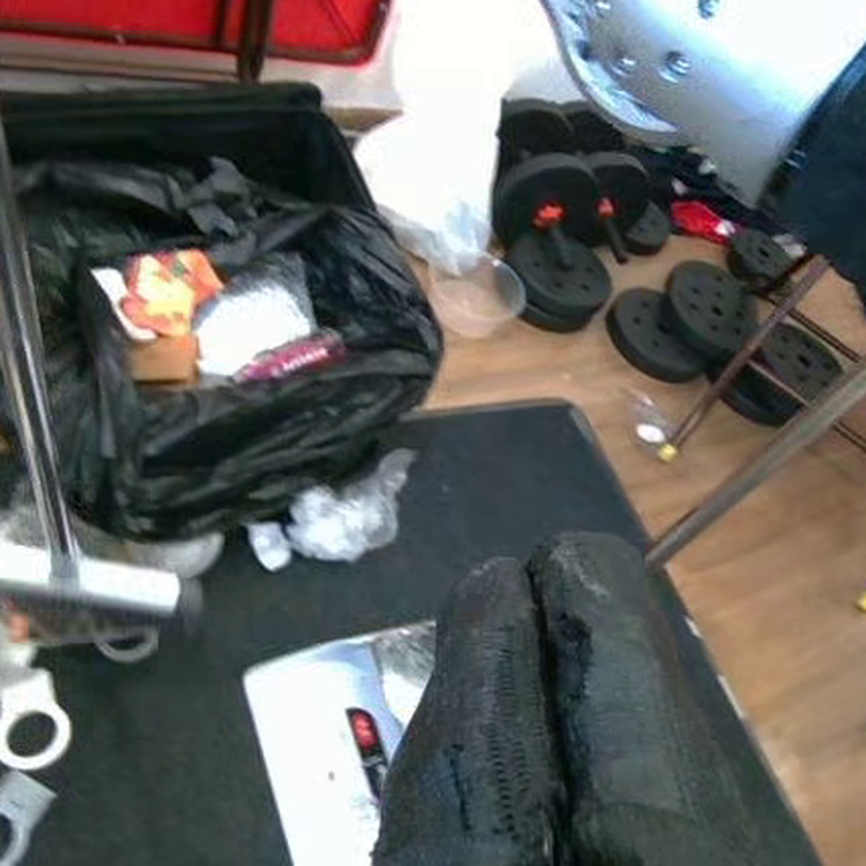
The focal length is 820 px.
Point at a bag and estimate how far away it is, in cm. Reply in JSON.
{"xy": [232, 173], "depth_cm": 96.8}
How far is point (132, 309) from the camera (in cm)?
93.5
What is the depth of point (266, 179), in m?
1.080
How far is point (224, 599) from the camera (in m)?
0.935
